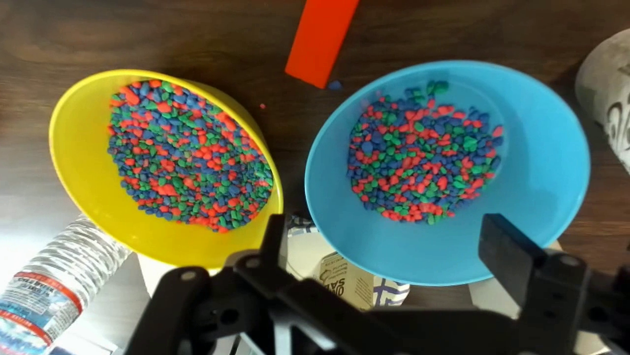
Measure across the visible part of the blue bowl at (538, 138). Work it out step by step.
Physical size ~ 16.8 cm
Opposite edges: (305, 192), (588, 154)
Size in the image = sqrt((588 - 305)**2 + (192 - 154)**2) = 286 px
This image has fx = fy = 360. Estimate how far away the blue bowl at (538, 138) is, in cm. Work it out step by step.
Depth = focal length * physical size / size in the image = 360 * 16.8 / 286 = 21.1 cm
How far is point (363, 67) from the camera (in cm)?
26.6
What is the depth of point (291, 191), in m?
0.341
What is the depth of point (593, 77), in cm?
21.7
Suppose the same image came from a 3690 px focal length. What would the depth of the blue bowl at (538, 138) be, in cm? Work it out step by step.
Depth = focal length * physical size / size in the image = 3690 * 16.8 / 286 = 216.8 cm
